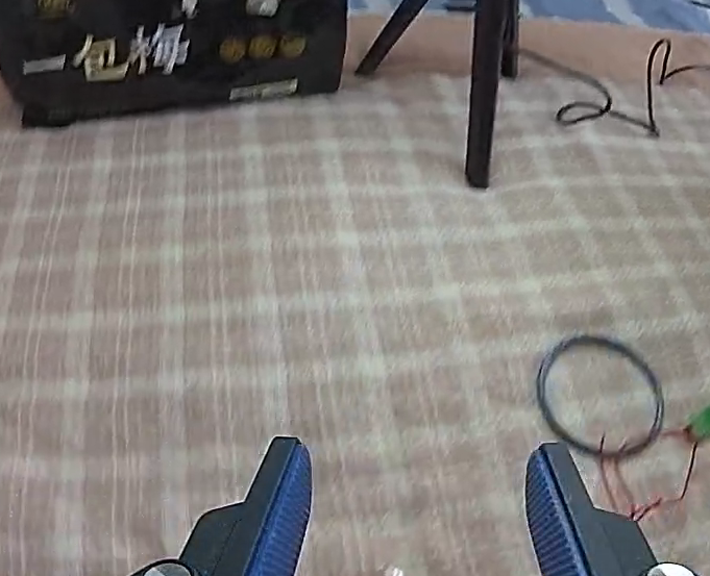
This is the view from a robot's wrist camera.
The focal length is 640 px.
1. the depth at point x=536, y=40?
Roughly 51.2 centimeters.
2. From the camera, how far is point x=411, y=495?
26.9 centimeters, roughly.
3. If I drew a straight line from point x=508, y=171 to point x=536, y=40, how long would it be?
Just about 18.6 centimeters.
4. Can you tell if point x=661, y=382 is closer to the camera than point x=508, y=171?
Yes
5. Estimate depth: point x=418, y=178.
Estimated at 39.3 centimeters.
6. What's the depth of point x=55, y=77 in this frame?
Estimated at 37.1 centimeters.
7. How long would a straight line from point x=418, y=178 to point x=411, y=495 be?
20.2 centimeters
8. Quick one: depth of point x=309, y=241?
Around 35.2 centimeters.
